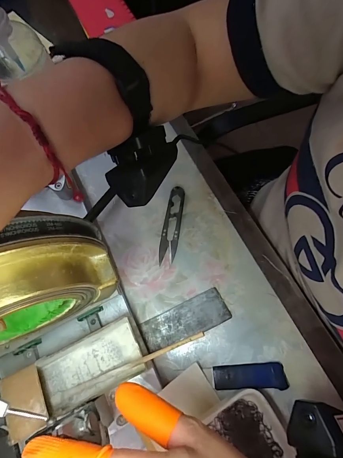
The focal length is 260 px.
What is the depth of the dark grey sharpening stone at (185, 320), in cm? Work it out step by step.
Endpoints: (145, 341), (224, 301)
Real size ~ 9.9 cm
Size in the image = sqrt((224 - 145)**2 + (341 - 301)**2) = 89 px
Depth = focal length * real size / size in the image = 260 * 9.9 / 89 = 28.9 cm
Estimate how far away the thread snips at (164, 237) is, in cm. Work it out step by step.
Endpoints: (174, 186), (160, 264)
Real size ~ 10.0 cm
Size in the image = sqrt((174 - 160)**2 + (264 - 186)**2) = 79 px
Depth = focal length * real size / size in the image = 260 * 10.0 / 79 = 32.9 cm
